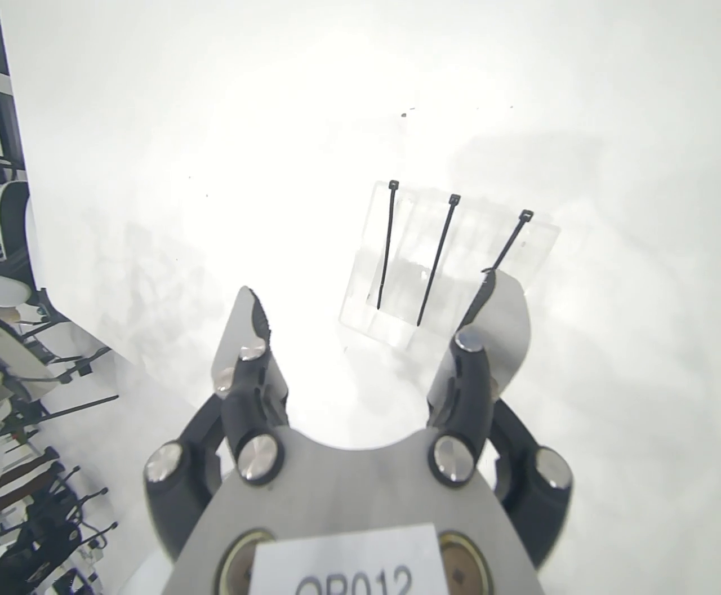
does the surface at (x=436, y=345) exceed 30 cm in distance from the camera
Nope
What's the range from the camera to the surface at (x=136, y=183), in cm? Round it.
26 cm
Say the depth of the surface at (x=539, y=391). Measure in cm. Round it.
16 cm
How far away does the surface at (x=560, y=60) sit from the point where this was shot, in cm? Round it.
12 cm
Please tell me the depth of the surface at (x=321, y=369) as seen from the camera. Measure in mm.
231 mm
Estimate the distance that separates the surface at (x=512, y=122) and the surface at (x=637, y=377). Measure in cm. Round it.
16 cm
